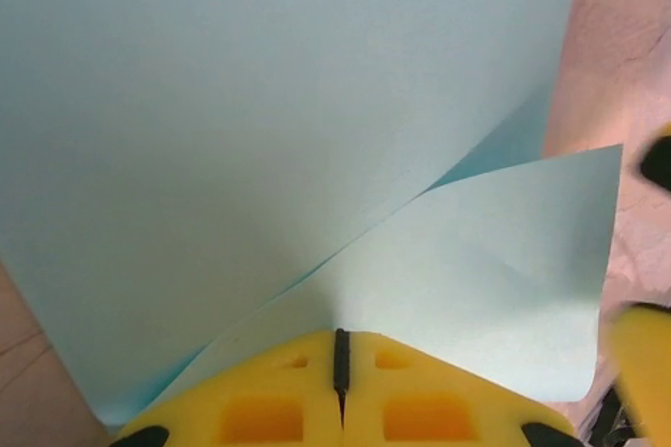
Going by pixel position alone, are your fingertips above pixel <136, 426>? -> Yes
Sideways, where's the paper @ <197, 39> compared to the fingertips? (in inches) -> Left: 0.6 inches
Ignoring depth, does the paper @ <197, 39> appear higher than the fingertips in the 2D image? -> Yes
